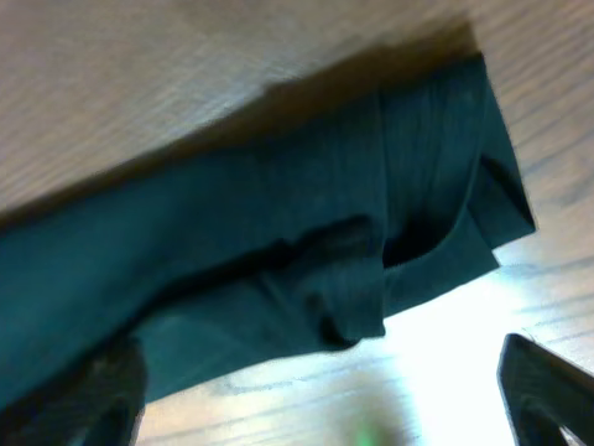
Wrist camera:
> Camera distance of pixel column 422, row 393? Measure in millimetres. No need to be exact.
From the lens, pixel column 422, row 393 is about 245 millimetres away.
> If I'm looking through this camera, how far away is pixel column 9, row 71? Measure in millimetres. No need to be exact.
The range from the camera to pixel column 9, row 71 is 166 millimetres.
> What is the distance between pixel column 361, row 123 and pixel column 422, row 393, measured point to point? Measure in millimetres. No need to be exact.
The actual distance between pixel column 361, row 123 and pixel column 422, row 393 is close to 178 millimetres.
